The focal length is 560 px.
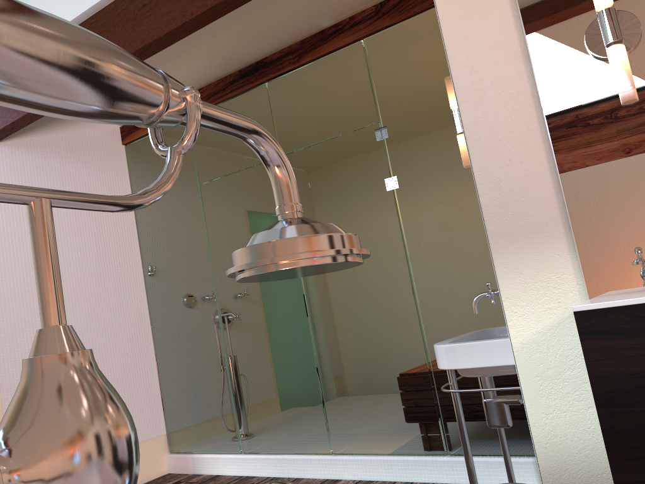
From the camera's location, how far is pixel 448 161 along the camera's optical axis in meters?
2.79

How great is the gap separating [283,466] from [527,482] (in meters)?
1.42

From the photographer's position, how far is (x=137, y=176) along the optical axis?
406 cm

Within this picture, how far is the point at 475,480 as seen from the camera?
1.97 meters

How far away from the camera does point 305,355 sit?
3262 mm

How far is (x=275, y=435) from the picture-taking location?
340 centimetres

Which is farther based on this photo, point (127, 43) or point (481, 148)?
point (127, 43)

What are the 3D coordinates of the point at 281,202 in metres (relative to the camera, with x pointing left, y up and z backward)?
(0.02, 0.03, -0.28)

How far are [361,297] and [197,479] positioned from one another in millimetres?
1669

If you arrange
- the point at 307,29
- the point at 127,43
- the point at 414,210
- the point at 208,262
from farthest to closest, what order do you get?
the point at 208,262, the point at 307,29, the point at 414,210, the point at 127,43

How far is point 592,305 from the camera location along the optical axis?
114cm

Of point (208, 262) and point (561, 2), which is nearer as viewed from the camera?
point (561, 2)

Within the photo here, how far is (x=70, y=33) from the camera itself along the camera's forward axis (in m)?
0.18

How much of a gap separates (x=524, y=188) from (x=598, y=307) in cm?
54

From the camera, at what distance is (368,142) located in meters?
3.04

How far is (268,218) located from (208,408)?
52.6 inches

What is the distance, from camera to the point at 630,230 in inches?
56.2

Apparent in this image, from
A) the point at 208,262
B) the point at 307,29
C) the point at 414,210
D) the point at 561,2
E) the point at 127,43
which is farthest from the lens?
the point at 208,262

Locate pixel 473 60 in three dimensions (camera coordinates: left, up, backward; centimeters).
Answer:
(-46, 61, -168)

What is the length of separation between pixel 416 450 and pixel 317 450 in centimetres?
63

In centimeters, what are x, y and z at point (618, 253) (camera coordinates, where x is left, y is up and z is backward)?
(-76, 3, -144)

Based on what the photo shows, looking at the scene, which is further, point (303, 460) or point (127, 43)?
point (303, 460)

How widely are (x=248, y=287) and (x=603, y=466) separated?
2368 millimetres
